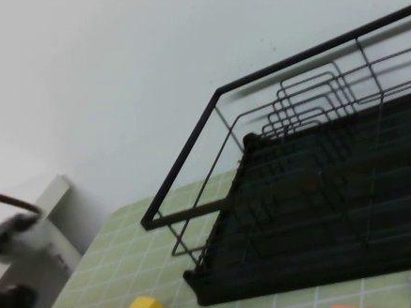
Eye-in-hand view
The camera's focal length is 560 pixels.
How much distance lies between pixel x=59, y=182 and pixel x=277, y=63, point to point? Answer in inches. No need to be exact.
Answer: 19 inches.
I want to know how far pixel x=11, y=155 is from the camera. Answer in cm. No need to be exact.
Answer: 105 centimeters.
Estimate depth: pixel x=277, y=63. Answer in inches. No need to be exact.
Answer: 30 inches.
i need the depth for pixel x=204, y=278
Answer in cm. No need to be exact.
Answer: 64 centimeters.
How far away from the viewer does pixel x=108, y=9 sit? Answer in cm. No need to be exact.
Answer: 82 centimeters.
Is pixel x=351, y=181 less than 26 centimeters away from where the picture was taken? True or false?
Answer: False.
